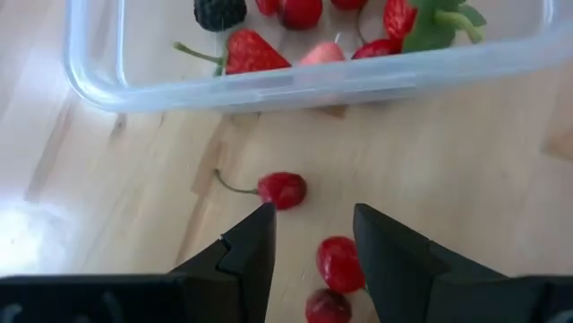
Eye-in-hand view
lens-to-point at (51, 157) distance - 0.191 m
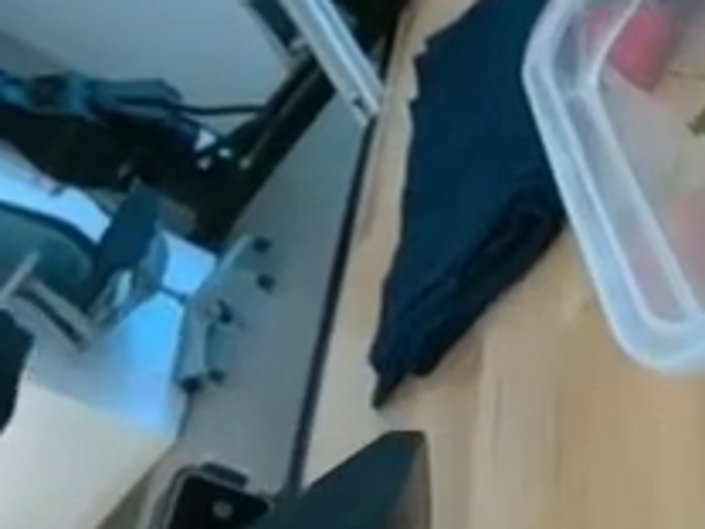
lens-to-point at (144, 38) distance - 4.163 m
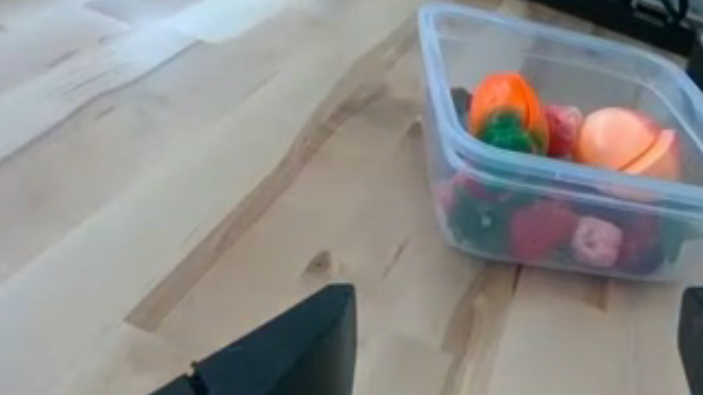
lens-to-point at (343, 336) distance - 0.094 m
